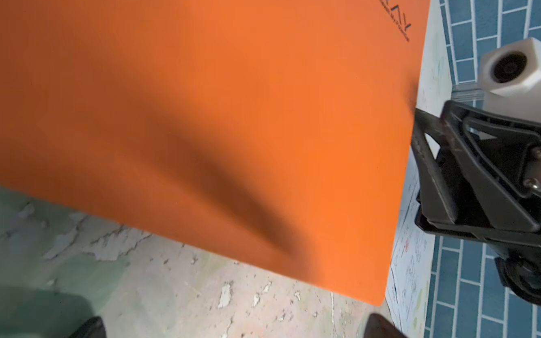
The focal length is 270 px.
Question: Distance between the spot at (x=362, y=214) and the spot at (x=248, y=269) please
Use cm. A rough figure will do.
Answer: 7 cm.

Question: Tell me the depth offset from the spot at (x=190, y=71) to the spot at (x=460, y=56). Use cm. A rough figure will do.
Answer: 66 cm.

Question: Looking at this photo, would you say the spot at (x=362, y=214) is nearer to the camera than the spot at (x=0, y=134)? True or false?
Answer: False.

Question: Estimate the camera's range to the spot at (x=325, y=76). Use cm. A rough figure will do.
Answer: 13 cm.

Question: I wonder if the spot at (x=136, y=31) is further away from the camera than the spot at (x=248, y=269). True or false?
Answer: False.

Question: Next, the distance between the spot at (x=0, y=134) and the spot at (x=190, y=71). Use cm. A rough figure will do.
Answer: 6 cm.

